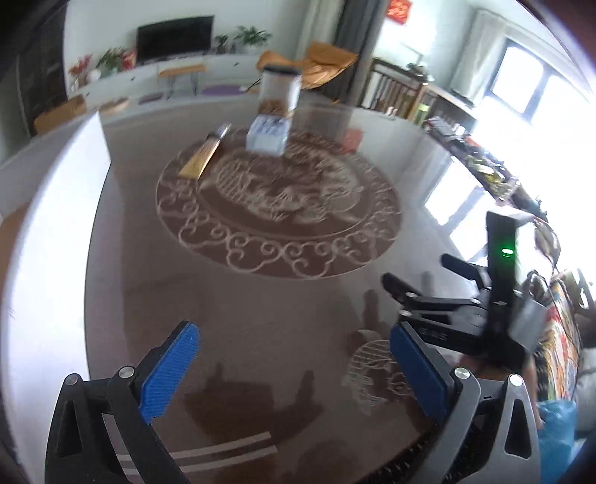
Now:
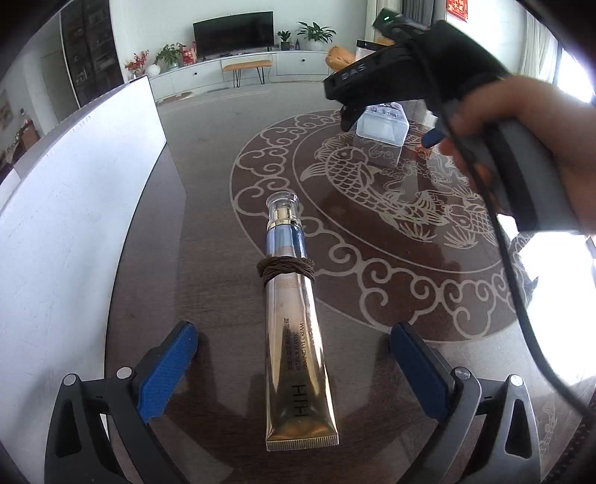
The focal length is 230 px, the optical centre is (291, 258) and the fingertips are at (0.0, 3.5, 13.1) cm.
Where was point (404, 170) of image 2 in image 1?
[275, 174]
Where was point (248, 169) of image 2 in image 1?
[167, 185]
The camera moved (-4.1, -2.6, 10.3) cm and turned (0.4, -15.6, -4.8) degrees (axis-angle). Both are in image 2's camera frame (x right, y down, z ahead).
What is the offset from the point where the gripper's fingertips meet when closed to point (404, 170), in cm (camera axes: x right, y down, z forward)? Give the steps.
Match in image 1: (275, 174)
Lens distortion: too large to triangulate
Depth by eye ≈ 19.8 cm
Right of the camera ≈ 11.3 cm
Down from the camera ≈ -8.8 cm
From the fingertips = (right, down, depth) − fingertips = (11.3, -8.8, 19.8) − (0.0, 3.5, 13.1) = (11.3, -12.3, 6.7) cm
Between the fingers? no
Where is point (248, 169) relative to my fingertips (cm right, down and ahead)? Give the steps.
Match in image 1: (167, 185)
Lens distortion: too large to triangulate
Depth by eye ≈ 19.5 cm
Right of the camera ≈ -3.9 cm
Down from the camera ≈ -8.1 cm
From the fingertips = (right, down, depth) − fingertips = (-3.9, -8.1, 19.5) − (0.0, 3.5, 13.1) = (-3.9, -11.6, 6.4) cm
Between the fingers? no
